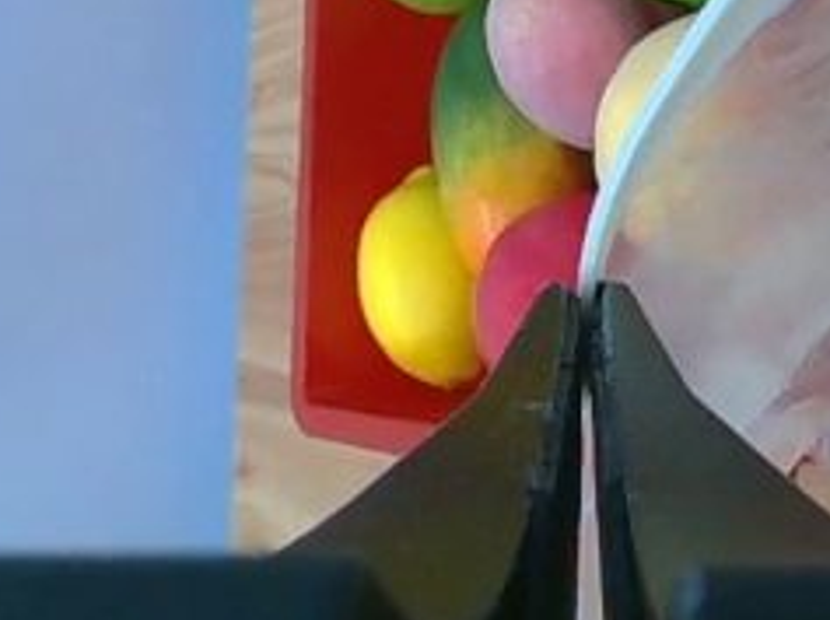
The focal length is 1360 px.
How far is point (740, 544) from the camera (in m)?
0.078
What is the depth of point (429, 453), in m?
0.094
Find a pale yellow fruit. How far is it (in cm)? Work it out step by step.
Location: (418, 288)
Edge pixels: (380, 199), (452, 382)
Size in pixels = sqrt((452 - 380)**2 + (382 - 199)**2) = 197 px
Physical size ~ 8.0 cm
Depth = focal length * physical size / size in pixels = 1360 * 8.0 / 197 = 55.2 cm
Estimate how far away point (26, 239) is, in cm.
81.2
